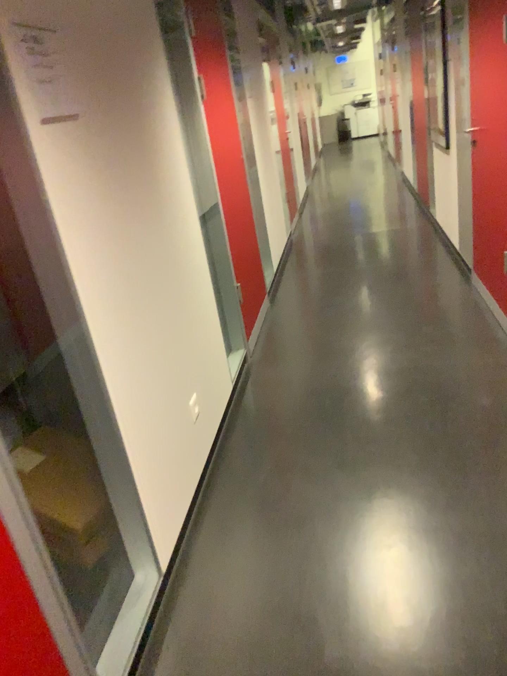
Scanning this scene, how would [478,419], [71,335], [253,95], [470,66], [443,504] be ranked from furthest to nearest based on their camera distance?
[253,95] > [470,66] > [478,419] > [443,504] > [71,335]

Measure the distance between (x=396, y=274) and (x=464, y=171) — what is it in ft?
3.02

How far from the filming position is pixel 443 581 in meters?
1.73

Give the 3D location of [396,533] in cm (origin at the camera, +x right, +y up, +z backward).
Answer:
(50, -70, -194)

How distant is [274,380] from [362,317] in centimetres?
95

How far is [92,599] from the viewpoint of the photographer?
1880mm

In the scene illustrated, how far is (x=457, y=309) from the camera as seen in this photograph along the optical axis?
3615 mm

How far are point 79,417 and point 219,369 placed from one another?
3.09 feet

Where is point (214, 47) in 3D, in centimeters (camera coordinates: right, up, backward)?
(-24, 174, -345)

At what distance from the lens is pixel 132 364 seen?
177 centimetres

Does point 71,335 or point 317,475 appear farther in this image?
point 317,475

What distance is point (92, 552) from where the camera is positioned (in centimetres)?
204

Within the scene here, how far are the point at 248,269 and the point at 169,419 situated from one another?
195 centimetres

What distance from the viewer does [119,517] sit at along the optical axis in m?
1.77

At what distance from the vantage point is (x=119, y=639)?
1.62 metres

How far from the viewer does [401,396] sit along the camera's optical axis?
275 centimetres

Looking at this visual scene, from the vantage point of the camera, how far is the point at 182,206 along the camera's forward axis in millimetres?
2465

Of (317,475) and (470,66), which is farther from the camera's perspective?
(470,66)

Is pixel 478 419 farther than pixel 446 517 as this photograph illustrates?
Yes

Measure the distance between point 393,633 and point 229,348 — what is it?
74.2 inches

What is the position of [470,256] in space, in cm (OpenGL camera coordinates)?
(152, 52, -390)

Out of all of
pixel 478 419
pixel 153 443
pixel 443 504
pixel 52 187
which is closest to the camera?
pixel 52 187

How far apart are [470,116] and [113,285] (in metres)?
2.74
